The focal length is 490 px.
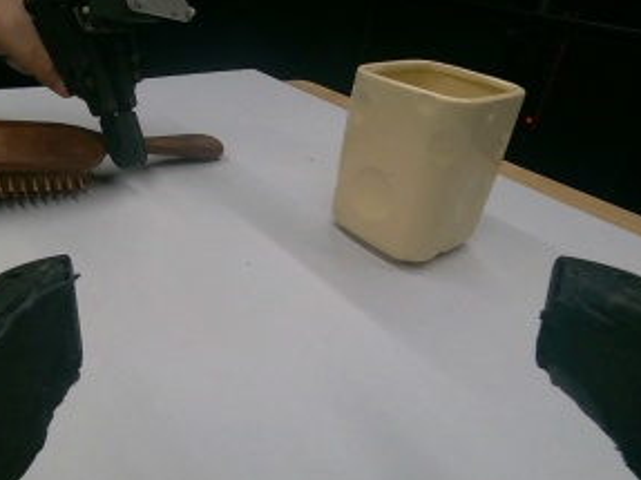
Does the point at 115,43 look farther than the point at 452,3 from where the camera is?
No

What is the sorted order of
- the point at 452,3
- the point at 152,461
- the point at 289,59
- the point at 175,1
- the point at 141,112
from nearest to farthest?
the point at 152,461 < the point at 175,1 < the point at 141,112 < the point at 452,3 < the point at 289,59

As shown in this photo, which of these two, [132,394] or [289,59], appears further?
[289,59]

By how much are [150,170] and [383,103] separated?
8.14 inches

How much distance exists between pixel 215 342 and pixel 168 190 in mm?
169

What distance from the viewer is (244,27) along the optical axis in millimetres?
1369

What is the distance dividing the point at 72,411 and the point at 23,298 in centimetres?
15.2

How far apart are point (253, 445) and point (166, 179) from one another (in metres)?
0.248

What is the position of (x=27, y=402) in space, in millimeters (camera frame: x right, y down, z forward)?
(-44, 24, 67)

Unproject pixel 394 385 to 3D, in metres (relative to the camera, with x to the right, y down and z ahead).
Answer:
(0.034, 0.068, 0.233)

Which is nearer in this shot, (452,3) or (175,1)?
(175,1)

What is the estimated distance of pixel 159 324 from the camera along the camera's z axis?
0.794 ft

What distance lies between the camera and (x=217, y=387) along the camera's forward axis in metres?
0.214

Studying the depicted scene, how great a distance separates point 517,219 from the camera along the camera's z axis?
403 millimetres

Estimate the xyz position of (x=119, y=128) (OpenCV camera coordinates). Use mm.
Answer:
(-145, -80, 334)

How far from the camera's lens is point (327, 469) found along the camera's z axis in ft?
0.620

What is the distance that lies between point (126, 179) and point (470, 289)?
26.3 cm

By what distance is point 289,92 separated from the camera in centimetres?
63.7

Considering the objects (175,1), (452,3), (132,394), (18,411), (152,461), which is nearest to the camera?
(18,411)

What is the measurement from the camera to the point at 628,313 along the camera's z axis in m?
0.076

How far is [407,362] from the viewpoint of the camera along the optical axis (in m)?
0.247

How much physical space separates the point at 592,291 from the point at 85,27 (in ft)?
1.072

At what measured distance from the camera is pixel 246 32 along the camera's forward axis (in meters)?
1.381
